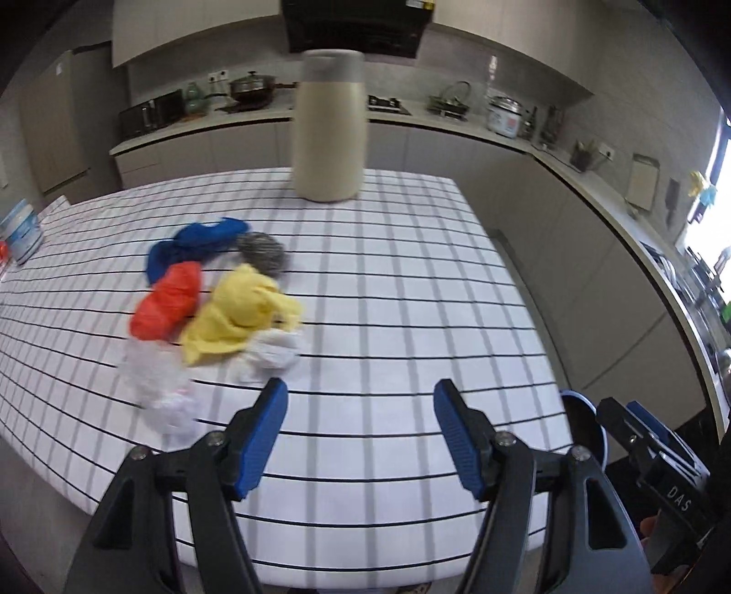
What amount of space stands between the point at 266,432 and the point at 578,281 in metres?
1.619

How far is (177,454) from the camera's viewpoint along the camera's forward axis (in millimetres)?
69

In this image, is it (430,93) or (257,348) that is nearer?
(257,348)

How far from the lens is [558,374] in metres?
1.229

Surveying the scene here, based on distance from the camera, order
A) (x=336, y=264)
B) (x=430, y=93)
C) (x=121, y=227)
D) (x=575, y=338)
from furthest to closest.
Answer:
(x=430, y=93) > (x=575, y=338) > (x=121, y=227) > (x=336, y=264)

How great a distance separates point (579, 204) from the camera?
1.051 meters

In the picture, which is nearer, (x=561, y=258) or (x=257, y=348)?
(x=257, y=348)

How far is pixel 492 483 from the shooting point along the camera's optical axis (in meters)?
0.060

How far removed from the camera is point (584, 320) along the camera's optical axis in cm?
109.0

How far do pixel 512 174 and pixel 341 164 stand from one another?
1.728 metres

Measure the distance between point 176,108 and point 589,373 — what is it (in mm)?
3119

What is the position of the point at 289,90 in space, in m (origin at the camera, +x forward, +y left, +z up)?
(1.503, 0.472, 1.589)

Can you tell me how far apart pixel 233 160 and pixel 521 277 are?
2071mm

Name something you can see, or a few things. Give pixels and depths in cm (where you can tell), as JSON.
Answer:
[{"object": "grey steel-wool ball", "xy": [263, 249], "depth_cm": 30.2}, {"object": "checked tablecloth", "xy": [411, 293], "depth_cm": 32.3}, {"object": "tall beige jug", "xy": [329, 128], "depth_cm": 35.0}, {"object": "blue-white tub", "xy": [21, 226]}]

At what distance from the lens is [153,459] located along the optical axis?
61 mm

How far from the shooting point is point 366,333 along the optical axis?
0.923 ft

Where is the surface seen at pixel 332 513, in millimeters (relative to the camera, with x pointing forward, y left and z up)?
(172, 18, -154)

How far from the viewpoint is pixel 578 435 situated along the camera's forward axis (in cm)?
45.2
